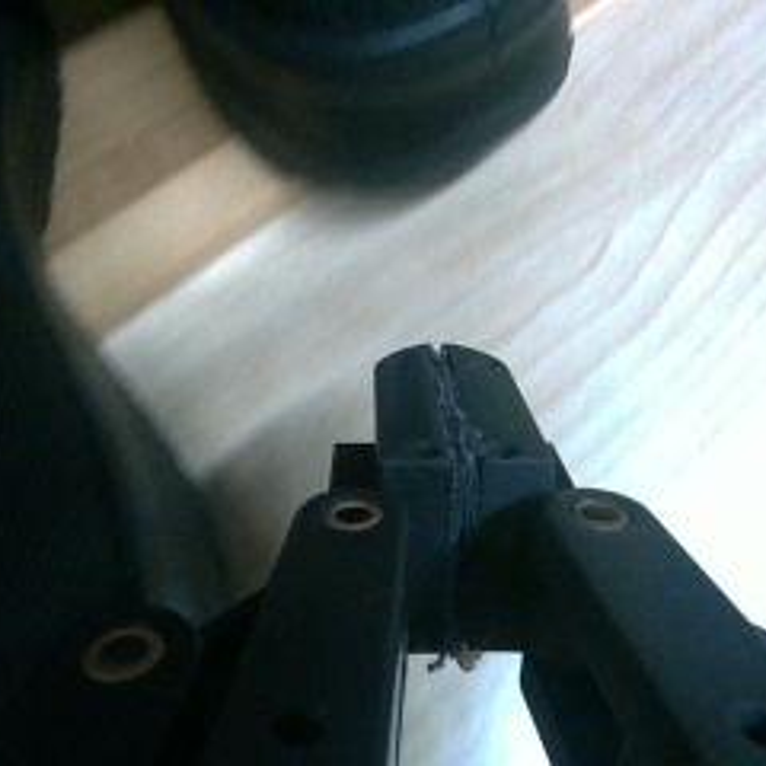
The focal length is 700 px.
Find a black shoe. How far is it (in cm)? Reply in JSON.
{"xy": [371, 87], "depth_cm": 13.6}
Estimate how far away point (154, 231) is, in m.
0.171
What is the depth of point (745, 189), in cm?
17.9
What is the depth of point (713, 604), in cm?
6.1
